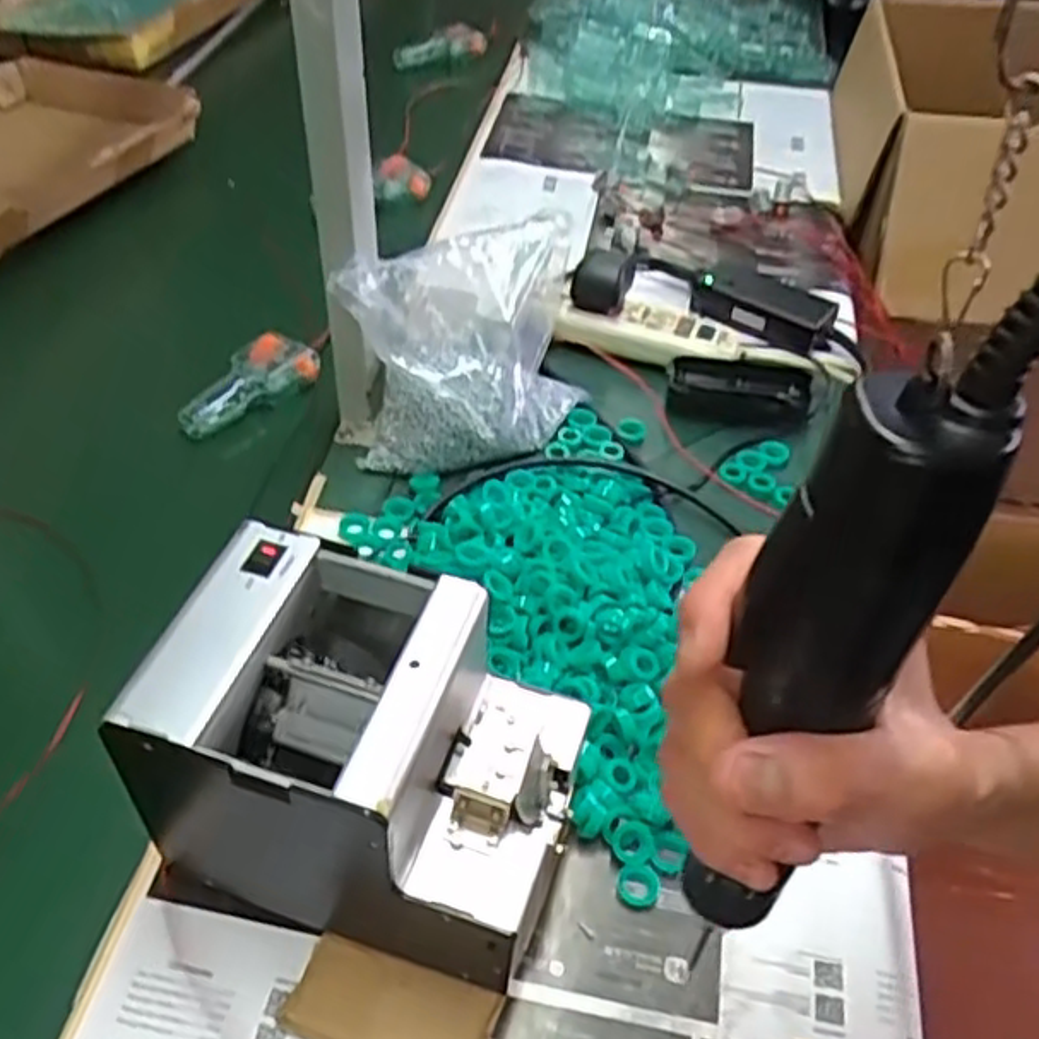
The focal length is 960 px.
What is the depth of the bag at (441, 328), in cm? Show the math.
Opposite edges: (328, 285), (568, 241)
Physical size ≈ 18.0 cm
Size in pixels = √((568 - 328)² + (285 - 241)²) = 244 px
Distance = focal length · physical size / size in pixels = 960 · 18.0 / 244 = 70.8 cm
